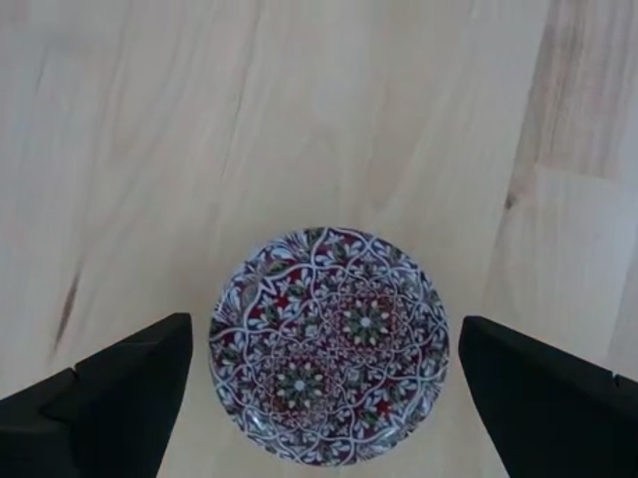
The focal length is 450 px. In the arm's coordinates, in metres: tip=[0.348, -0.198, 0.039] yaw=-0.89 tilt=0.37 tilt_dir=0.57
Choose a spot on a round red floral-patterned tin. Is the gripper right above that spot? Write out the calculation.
Round red floral-patterned tin: at (329, 328)
Going straight down, the gripper lands at: (324, 334)
Error right in the image: about 0.000 m
Error up in the image: about 0.002 m
Image right, in the arm's axes = (cos(yaw), sin(yaw)) = (cos(-0.89), sin(-0.89)) = (0.629, -0.777)
Image up, in the arm's axes = (-sin(yaw), cos(yaw)) = (0.777, 0.629)
Move = error right * image right + error up * image up = 0.000 * (0.629, -0.777) + 0.002 * (0.777, 0.629) = (0.002, 0.001) m
Target = tip + move = (0.348, -0.198) + (0.002, 0.001) = (0.350, -0.197) m
Length of the move = sqrt(0.002^2 + 0.001^2) = 0.002 m
Lined up (within 0.02 m)? 0.002 < 0.02, so yes
